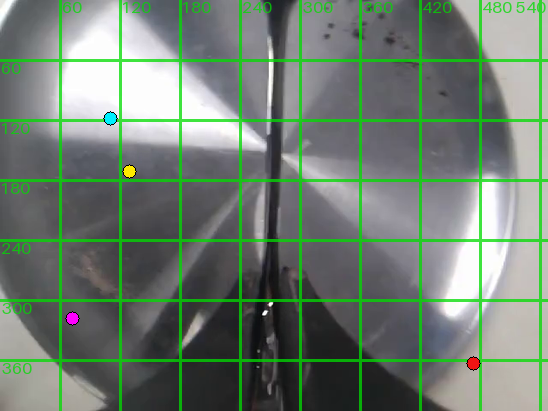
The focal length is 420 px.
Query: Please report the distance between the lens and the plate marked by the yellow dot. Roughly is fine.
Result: 20 cm or so.
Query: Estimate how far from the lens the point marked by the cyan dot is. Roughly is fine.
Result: The camera is 20 cm from the point marked by the cyan dot.
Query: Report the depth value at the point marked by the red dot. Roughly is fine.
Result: Estimated at 24 cm.
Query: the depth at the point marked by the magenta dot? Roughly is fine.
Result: Close to 19 cm.
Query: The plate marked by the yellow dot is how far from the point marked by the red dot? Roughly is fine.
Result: They're about 21 cm apart.
